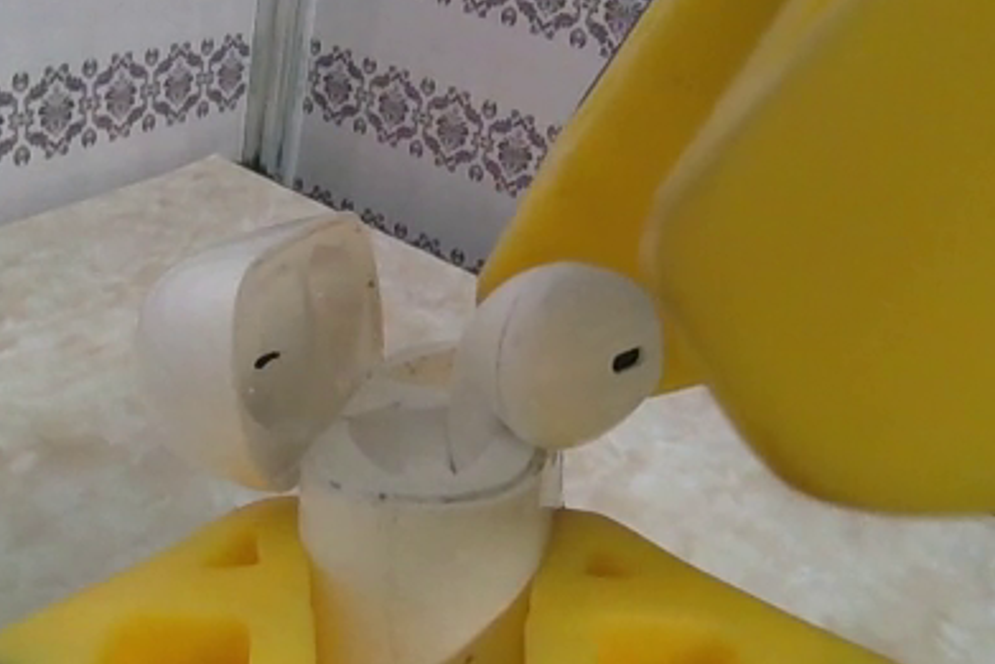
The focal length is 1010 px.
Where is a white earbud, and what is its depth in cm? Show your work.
Pixel: (563, 342)
Endpoints: (538, 268), (564, 447)
Size in pixels = sqrt((564 - 538)**2 + (447 - 268)**2) = 181 px
Real size ~ 1.5 cm
Depth = focal length * real size / size in pixels = 1010 * 1.5 / 181 = 8.4 cm
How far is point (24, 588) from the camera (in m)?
0.43
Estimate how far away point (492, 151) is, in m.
0.81
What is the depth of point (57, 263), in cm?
67.3
